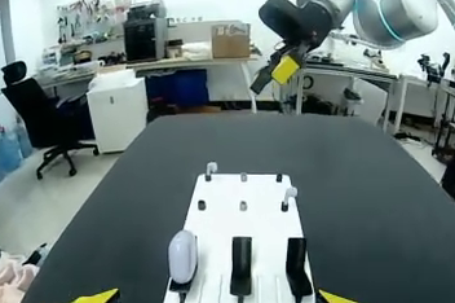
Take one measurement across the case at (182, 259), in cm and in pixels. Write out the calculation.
True span ~ 5.5 cm
Endpoints: (182, 229), (182, 284)
Span in pixels = 284 - 229 = 55 px
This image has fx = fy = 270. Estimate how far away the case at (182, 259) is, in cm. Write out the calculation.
Depth = focal length * true span / span in pixels = 270 * 5.5 / 55 = 27.0 cm
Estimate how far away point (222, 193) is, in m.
0.431
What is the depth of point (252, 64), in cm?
287.7
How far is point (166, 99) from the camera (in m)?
2.780
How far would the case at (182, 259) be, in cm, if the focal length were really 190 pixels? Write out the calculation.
Depth = focal length * true span / span in pixels = 190 * 5.5 / 55 = 19.0 cm
